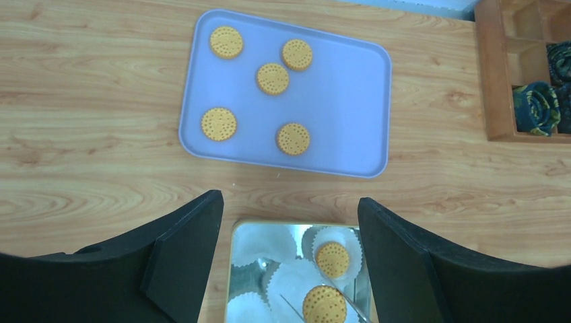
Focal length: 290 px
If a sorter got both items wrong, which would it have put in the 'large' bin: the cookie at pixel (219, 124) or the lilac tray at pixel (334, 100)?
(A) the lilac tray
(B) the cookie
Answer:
(B) the cookie
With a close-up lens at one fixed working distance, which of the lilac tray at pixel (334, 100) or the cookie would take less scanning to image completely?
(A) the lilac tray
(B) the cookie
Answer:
(B) the cookie
